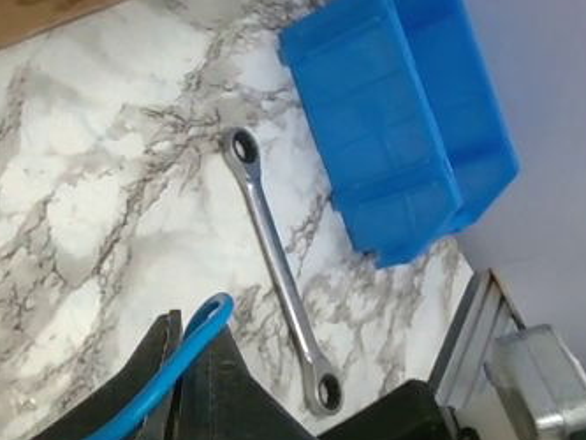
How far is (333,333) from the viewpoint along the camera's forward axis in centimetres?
57.4

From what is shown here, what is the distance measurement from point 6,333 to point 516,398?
0.833 ft

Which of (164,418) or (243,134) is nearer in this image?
(164,418)

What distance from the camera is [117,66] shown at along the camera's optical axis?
1.523 ft

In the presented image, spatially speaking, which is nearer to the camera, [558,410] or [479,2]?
[558,410]

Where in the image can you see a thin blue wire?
[117, 430]

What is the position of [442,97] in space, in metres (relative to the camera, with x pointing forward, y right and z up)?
(0.683, 0.142, 0.117)

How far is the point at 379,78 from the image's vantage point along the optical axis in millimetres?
567

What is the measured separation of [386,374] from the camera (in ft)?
2.028

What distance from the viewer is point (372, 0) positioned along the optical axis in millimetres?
550

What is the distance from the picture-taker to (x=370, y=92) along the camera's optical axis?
1.891ft

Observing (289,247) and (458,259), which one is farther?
(458,259)

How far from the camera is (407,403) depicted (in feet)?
0.969

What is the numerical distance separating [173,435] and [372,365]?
1.754ft

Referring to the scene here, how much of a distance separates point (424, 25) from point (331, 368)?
343 mm

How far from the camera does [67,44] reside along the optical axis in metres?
0.437

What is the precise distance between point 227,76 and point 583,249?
0.439 meters

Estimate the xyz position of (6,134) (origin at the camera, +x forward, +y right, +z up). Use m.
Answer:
(0.384, -0.165, 0.049)
